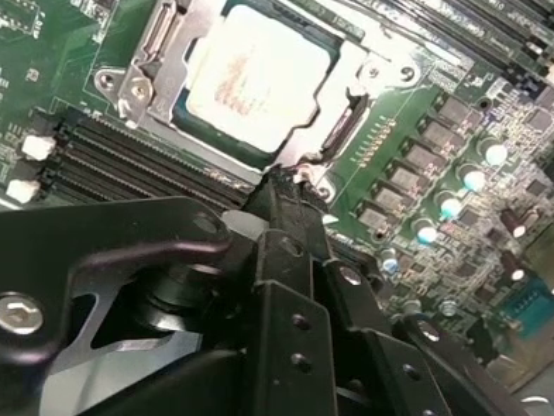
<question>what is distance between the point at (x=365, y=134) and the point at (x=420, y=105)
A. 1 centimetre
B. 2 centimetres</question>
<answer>B</answer>
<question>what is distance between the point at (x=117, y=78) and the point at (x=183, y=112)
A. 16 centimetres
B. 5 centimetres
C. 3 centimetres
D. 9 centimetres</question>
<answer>C</answer>
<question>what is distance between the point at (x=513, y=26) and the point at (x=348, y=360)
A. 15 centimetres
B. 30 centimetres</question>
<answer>A</answer>
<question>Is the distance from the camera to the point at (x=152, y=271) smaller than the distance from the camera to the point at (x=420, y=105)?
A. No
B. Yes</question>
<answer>B</answer>
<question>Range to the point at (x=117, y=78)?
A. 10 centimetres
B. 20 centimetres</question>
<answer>B</answer>
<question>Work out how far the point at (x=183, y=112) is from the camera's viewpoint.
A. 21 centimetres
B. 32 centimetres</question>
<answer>A</answer>
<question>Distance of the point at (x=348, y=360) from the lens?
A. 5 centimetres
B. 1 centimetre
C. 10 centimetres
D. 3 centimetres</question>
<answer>C</answer>
